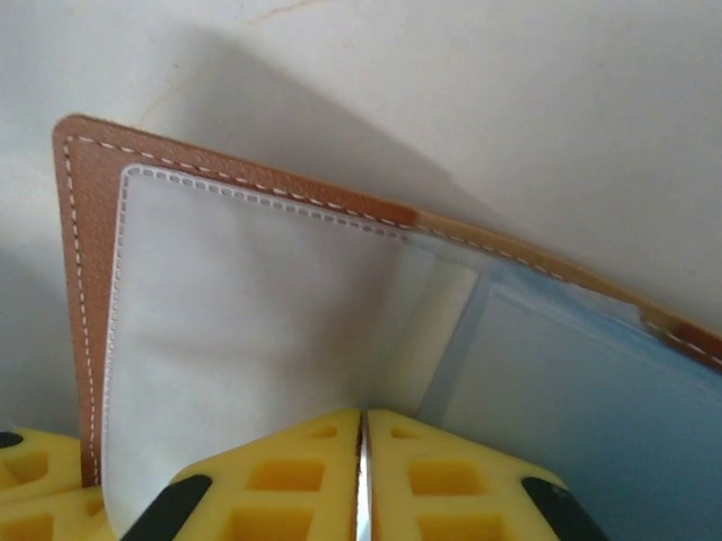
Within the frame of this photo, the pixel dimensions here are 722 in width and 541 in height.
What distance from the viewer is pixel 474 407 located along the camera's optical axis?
8.0 centimetres

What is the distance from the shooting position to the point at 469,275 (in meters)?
0.076

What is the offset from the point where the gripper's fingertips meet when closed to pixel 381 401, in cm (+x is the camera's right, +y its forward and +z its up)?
(0.3, -0.7, 0.8)

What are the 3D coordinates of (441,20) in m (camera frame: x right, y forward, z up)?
(0.013, 0.071, 0.040)

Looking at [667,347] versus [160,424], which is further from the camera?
[160,424]

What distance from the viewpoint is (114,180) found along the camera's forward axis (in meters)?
0.074

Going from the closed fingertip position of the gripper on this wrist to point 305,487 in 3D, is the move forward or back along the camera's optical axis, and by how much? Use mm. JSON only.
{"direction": "back", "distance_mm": 23}

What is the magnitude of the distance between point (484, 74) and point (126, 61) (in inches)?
3.05

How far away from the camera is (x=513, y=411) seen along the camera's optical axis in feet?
0.252

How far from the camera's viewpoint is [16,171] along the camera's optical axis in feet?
0.396

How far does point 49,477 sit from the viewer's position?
4.39 inches

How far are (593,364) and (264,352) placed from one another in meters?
0.058

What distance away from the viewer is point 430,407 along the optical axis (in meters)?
0.083

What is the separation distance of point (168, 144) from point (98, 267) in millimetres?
28

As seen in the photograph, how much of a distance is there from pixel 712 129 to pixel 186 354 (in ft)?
0.310

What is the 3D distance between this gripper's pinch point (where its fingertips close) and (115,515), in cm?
6.4

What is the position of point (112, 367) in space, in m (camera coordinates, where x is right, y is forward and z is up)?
(-0.051, 0.091, -0.020)

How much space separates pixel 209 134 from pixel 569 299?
0.077 m

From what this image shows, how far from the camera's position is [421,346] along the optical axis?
82 mm

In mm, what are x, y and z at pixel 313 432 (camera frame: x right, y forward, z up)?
(-8, 78, -29)

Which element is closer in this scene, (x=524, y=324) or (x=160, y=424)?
(x=524, y=324)

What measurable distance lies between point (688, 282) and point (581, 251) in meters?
0.016

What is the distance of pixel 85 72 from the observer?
102mm

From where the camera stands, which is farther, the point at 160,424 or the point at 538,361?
the point at 160,424

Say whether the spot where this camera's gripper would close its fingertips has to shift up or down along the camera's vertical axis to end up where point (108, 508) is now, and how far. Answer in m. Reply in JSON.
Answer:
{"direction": "down", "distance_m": 0.023}
